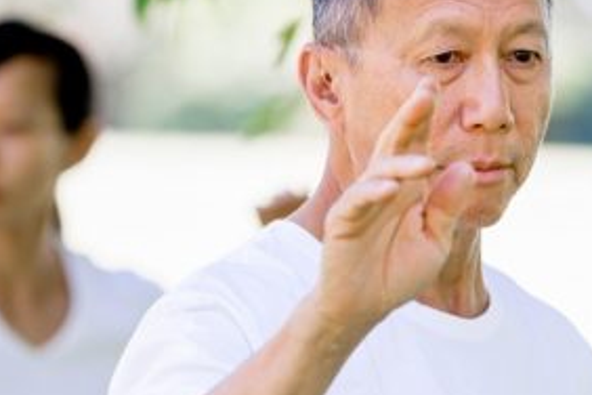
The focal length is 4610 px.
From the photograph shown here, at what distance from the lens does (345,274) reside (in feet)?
9.81

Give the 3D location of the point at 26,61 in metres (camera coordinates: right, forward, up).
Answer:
(-0.40, 6.77, 0.20)

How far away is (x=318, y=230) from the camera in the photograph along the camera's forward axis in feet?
12.6

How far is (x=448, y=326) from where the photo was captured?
389 cm

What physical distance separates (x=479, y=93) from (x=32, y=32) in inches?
127

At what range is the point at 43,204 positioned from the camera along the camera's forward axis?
6.79m

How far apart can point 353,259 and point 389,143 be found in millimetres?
80

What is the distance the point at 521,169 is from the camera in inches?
144

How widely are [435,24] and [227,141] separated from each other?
42542 mm

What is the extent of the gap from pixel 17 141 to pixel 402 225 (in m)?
3.66

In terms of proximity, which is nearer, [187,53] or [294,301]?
[294,301]

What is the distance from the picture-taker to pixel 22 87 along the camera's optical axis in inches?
265

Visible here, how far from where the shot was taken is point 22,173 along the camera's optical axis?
22.0 ft

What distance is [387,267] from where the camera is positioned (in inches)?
120

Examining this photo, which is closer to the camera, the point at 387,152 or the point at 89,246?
the point at 387,152

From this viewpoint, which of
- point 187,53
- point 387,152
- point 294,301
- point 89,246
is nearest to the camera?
point 387,152

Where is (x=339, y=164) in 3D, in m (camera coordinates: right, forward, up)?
(0.04, 3.82, 0.03)

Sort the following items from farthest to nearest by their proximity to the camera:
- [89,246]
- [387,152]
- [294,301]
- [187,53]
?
[187,53], [89,246], [294,301], [387,152]

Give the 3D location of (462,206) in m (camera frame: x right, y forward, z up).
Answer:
(0.12, 3.21, -0.01)

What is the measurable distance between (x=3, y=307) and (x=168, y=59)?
3507 cm

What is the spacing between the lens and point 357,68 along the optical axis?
3.69 m

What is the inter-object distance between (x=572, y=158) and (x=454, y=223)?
43787 mm
